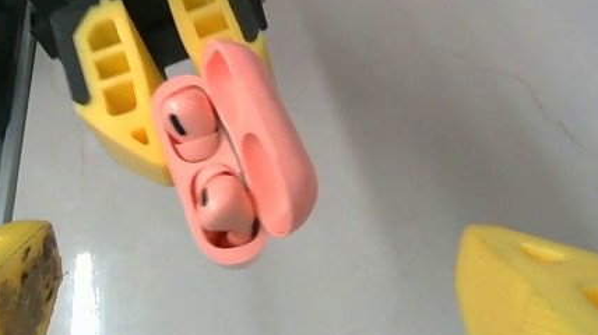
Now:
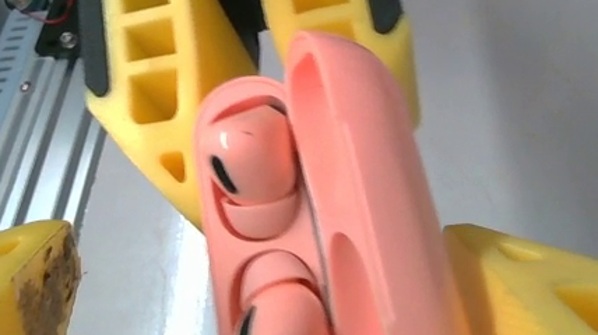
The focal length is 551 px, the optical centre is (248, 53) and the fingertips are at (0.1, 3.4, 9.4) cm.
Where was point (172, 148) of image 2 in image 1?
[137, 126]
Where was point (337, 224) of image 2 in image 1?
[245, 129]
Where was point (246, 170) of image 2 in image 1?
[190, 118]
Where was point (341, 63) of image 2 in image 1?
[234, 49]
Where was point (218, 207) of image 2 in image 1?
[174, 149]
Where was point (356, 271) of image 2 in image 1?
[257, 151]
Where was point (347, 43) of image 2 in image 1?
[235, 41]
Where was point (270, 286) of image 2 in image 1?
[212, 178]
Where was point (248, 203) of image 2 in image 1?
[193, 138]
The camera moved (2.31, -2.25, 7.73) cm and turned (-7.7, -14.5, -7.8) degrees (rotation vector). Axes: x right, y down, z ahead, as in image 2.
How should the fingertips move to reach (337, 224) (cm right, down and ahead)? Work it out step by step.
In image 1: (245, 129)
Lens distortion: small
With the camera's turn undone = (245, 129) rotated by (7.7, 14.5, 7.8) degrees = (381, 64)
Parallax in y = 64 − 224 = -160 px
Pixels from centre = 64 − 53 = 11 px
Depth = (focal length × move down − pixels from centre × move ahead) / parallax = (551 × (-2.25) − 11 × 7.73) / (-160) = (-1239.75 − 85.03) / (-160) = -1324.78 / (-160) = 8.3 cm
Right of the camera = (x − centre x) × depth / focal length = (337 − 248) × 8.3 / 551 = 1.3 cm
Down from the camera = (y − centre y) × depth / focal length = (224 − 53) × 8.3 / 551 = 2.6 cm
From the fingertips = (right, down, depth) − fingertips = (1.3, 2.6, 8.3) − (0.1, 3.4, 9.4) = (1.2, -0.8, -1.1) cm
Would closing now pinch that exact spot? maybe
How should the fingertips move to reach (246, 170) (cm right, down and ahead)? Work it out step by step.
In image 1: (190, 118)
Lens distortion: small
With the camera's turn undone = (190, 118) rotated by (7.7, 14.5, 7.8) degrees = (327, 45)
Parallax in y = 45 − 170 = -125 px
Pixels from centre = 45 − 53 = -8 px
Depth = (focal length × move down − pixels from centre × move ahead) / parallax = (551 × (-2.25) − (-8) × 7.73) / (-125) = (-1239.75 − (-61.84)) / (-125) = -1177.91 / (-125) = 9.4 cm
Right of the camera = (x − centre x) × depth / focal length = (246 − 248) × 9.4 / 551 = 0.0 cm
Down from the camera = (y − centre y) × depth / focal length = (170 − 53) × 9.4 / 551 = 2.0 cm
From the fingertips = (right, down, depth) − fingertips = (0.0, 2.0, 9.4) − (0.1, 3.4, 9.4) = (-0.1, -1.4, 0.0) cm
Would closing now pinch that exact spot? maybe
